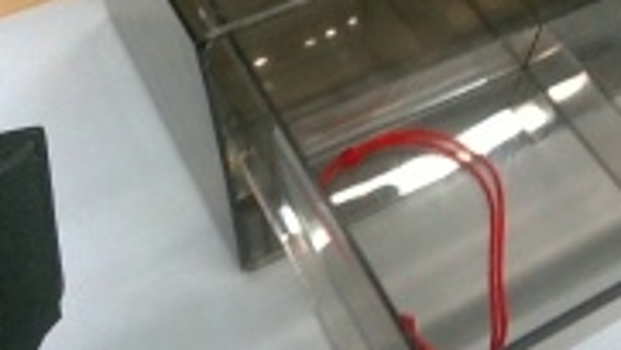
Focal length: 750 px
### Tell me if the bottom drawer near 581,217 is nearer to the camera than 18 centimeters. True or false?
False

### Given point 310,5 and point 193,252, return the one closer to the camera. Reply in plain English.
Point 310,5 is in front.

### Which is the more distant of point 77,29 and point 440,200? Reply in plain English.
Point 77,29.

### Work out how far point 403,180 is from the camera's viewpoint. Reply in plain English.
24.4 centimeters or so.

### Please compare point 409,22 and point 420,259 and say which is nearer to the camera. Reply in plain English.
That's point 409,22.

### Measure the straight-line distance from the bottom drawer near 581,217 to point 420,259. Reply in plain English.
Just about 5.7 centimeters.

